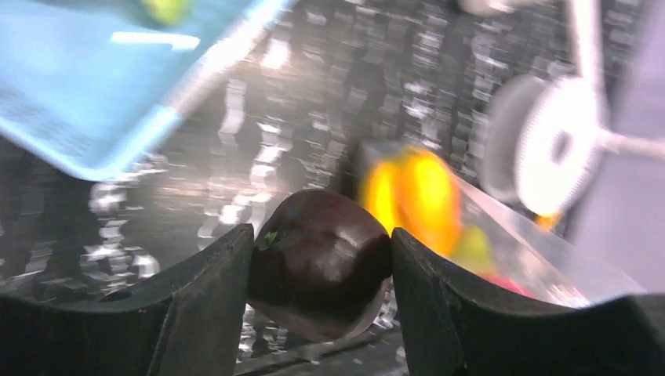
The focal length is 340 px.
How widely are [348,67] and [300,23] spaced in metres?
0.068

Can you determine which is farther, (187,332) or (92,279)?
(92,279)

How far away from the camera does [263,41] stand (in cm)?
30.8

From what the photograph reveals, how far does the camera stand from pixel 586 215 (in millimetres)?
760

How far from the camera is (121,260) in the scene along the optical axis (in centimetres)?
30.2

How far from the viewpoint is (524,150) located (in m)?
0.447

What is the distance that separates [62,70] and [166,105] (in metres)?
0.103

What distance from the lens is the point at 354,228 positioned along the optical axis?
0.130 meters

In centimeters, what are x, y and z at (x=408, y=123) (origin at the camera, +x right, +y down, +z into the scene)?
(10.3, -8.5, 42.3)

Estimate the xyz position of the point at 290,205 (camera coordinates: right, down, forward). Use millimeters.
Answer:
(-14, 6, 137)

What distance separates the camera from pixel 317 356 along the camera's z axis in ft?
1.535

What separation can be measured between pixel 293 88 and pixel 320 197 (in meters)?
0.225

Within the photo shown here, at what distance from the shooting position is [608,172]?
0.724m

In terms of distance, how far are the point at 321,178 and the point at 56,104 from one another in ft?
0.793

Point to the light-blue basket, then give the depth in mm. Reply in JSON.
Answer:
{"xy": [78, 102], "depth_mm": 254}

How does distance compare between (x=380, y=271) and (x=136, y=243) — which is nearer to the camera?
(x=380, y=271)

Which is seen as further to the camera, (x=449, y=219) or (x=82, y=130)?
(x=449, y=219)

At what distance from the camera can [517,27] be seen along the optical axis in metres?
0.472
